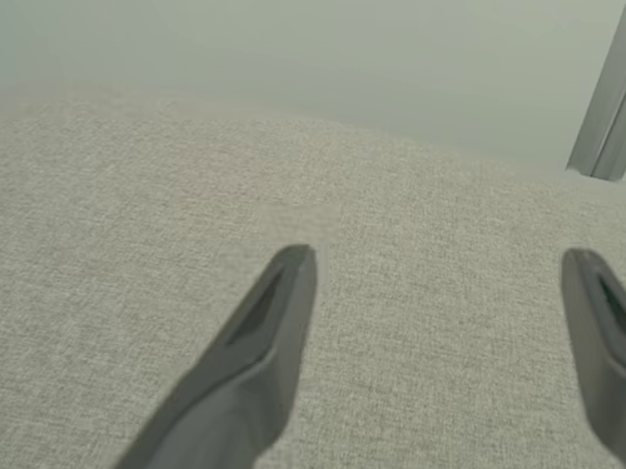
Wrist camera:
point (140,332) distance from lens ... 25.6 cm.
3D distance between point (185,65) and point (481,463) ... 66.6 cm.
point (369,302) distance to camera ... 27.8 cm.
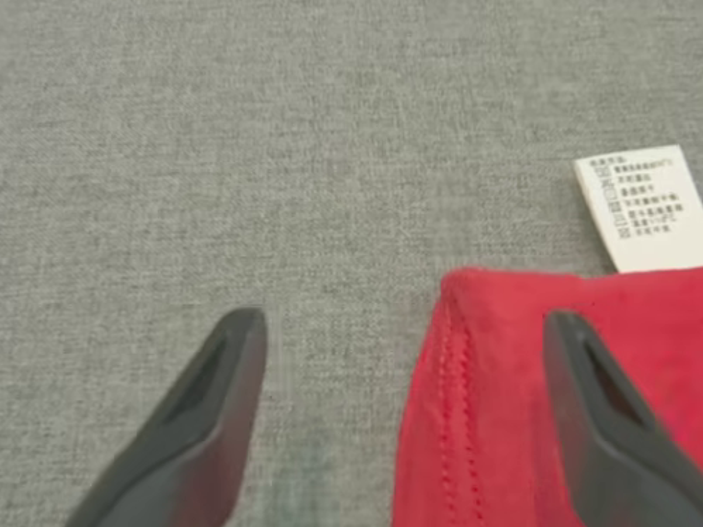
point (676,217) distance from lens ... 15.0 cm.
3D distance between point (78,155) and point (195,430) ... 12.1 cm.
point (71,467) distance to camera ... 13.7 cm.
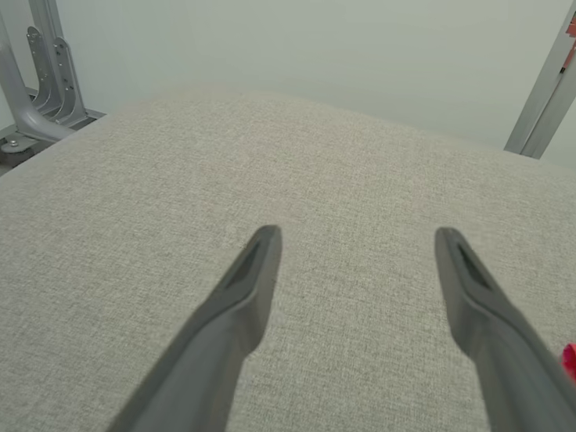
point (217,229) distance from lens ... 26.9 cm.
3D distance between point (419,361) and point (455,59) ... 60.3 cm.
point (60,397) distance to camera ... 18.9 cm.
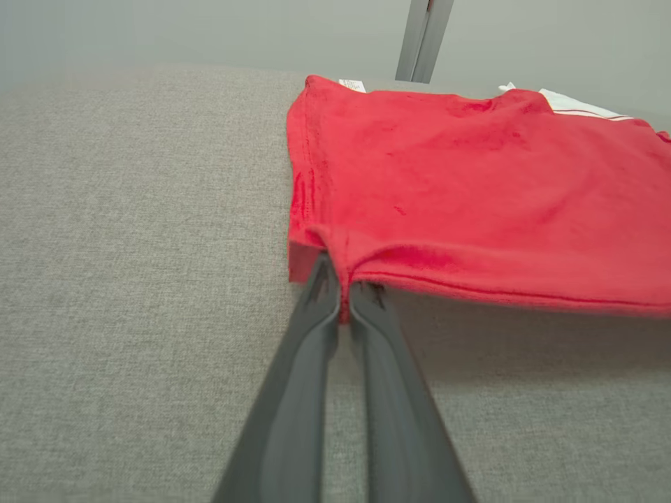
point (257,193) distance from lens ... 22.5 cm.
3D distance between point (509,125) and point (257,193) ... 24.5 cm.
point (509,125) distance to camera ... 31.2 cm.
